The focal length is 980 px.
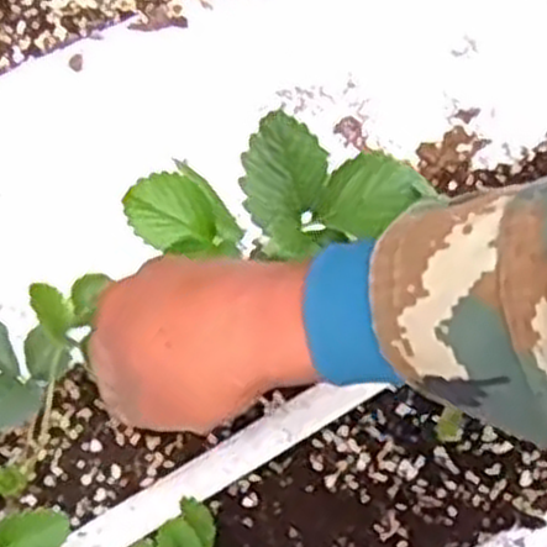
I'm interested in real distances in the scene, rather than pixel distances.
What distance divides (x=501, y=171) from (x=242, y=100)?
17.6cm

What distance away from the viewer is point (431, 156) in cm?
63.5

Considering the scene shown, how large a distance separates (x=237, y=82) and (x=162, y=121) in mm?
58

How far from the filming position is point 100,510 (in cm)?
49.9

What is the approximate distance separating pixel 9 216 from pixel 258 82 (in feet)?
0.613

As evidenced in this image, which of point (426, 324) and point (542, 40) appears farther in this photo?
point (542, 40)

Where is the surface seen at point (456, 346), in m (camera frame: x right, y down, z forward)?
(0.065, 0.026, 0.347)

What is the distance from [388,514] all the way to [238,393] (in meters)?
0.135

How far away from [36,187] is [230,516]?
0.865 feet

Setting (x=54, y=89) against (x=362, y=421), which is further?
(x=54, y=89)

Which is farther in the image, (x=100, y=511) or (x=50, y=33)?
(x=50, y=33)

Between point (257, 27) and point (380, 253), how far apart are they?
0.367m

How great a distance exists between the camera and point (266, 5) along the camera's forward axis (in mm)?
701

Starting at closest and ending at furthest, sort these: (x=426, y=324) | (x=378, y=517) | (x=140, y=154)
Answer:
(x=426, y=324) < (x=378, y=517) < (x=140, y=154)

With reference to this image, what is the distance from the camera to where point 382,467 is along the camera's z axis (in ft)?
1.644

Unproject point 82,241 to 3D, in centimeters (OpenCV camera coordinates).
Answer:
(-11.7, -1.9, 60.7)

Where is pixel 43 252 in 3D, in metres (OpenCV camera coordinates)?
(-0.140, -0.013, 0.603)

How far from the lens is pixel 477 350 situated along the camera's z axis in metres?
0.345

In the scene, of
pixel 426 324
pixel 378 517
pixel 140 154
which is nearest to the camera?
pixel 426 324

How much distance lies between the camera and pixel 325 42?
0.685m

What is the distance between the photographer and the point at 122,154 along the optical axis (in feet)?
2.122

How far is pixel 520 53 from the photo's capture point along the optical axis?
2.224 feet

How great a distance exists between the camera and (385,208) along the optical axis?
16.87 inches
